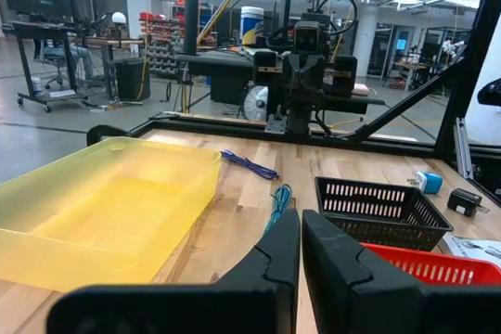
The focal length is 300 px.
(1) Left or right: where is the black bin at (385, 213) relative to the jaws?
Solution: Right, that's it.
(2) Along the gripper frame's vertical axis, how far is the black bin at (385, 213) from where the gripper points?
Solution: The gripper should go 17.0 cm down.
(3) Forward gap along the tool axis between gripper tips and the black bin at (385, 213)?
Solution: 32.3 cm from the fingertips.
